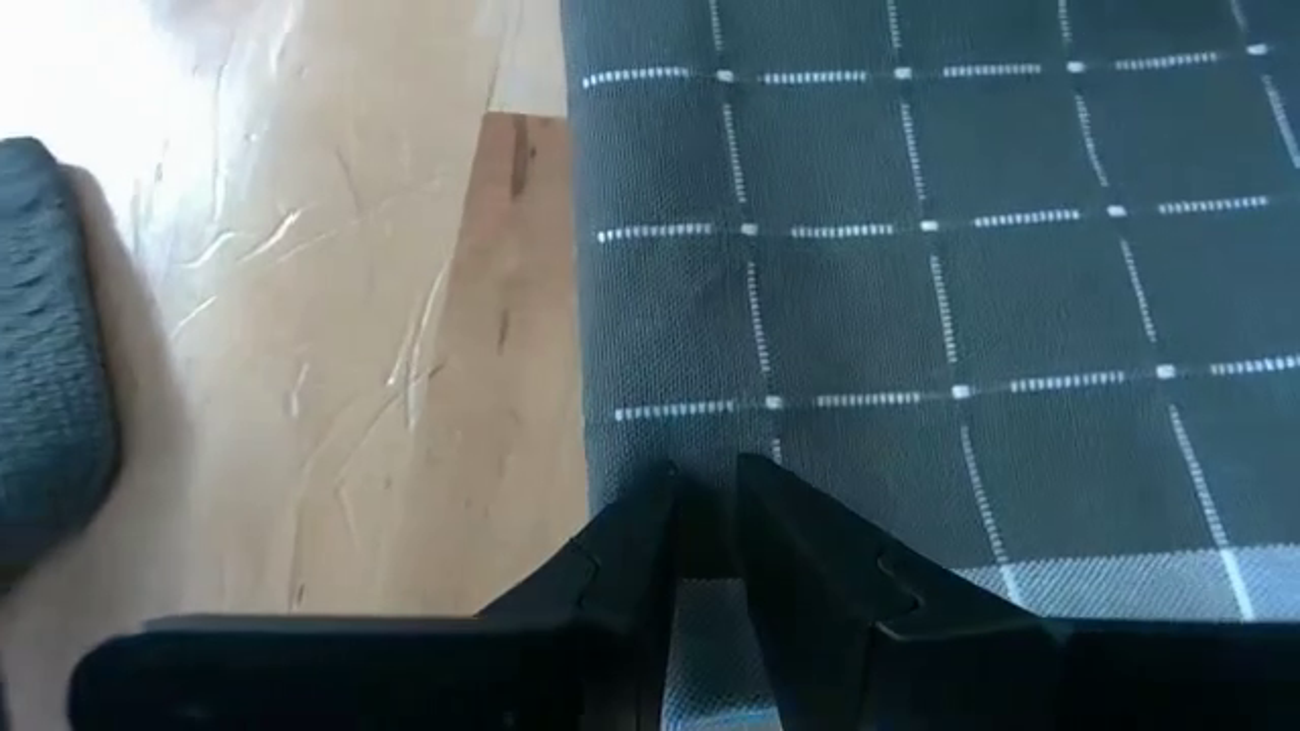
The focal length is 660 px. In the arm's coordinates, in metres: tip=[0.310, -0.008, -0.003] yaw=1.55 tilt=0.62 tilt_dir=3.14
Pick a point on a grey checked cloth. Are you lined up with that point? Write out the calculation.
Grey checked cloth: pixel (941, 202)
Spot straight below the gripper: (715, 486)
Error right in the picture ≈ 0.044 m
Error up in the picture ≈ 0.053 m
Picture right, in the arm's axes = (cos(yaw), sin(yaw)) = (cos(1.55), sin(1.55)) = (0.021, 1.000)
Picture up, in the arm's axes = (-sin(yaw), cos(yaw)) = (-1.000, 0.021)
Move = error right × picture right + error up × picture up = 0.044 × (0.021, 1.000) + 0.053 × (-1.000, 0.021) = (-0.052, 0.045) m
New position = tip + move = (0.310, -0.008) + (-0.052, 0.045) = (0.258, 0.037) m
Length of the move = √((-0.052)² + 0.045²) = 0.069 m
Lined up (within 0.02 m)? 0.069 ≥ 0.02, so no
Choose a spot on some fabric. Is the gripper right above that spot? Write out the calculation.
Fabric: pixel (55, 405)
Spot straight below the gripper: (715, 486)
Error right in the picture ≈ -0.110 m
Error up in the picture ≈ 0.014 m
Picture right, in the arm's axes = (cos(yaw), sin(yaw)) = (cos(1.55), sin(1.55)) = (0.021, 1.000)
Picture up, in the arm's axes = (-sin(yaw), cos(yaw)) = (-1.000, 0.021)
Move = error right × picture right + error up × picture up = -0.110 × (0.021, 1.000) + 0.014 × (-1.000, 0.021) = (-0.016, -0.110) m
New position = tip + move = (0.310, -0.008) + (-0.016, -0.110) = (0.294, -0.118) m
Length of the move = √((-0.016)² + (-0.110)²) = 0.111 m
Lined up (within 0.02 m)? 0.111 ≥ 0.02, so no
